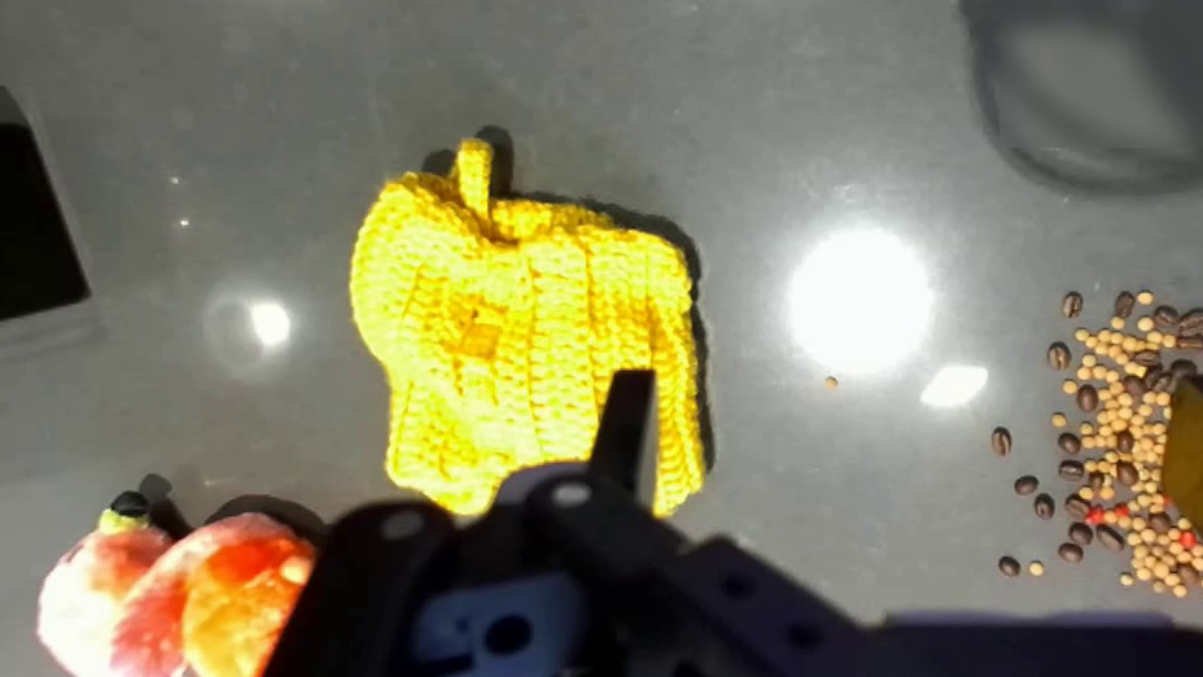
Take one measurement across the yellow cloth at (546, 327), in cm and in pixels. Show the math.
True span ≈ 15.4 cm
Edges: (365, 340), (690, 318)
Span in pixels = √((690 − 365)² + (340 − 318)²) = 326 px
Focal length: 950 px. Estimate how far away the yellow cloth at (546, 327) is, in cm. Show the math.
Distance = focal length × true span / span in pixels = 950 × 15.4 / 326 = 44.9 cm
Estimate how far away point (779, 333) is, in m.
0.447
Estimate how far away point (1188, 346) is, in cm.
39.8
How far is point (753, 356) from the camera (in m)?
0.453
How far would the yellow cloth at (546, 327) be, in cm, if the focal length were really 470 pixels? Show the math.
Distance = focal length × true span / span in pixels = 470 × 15.4 / 326 = 22.2 cm
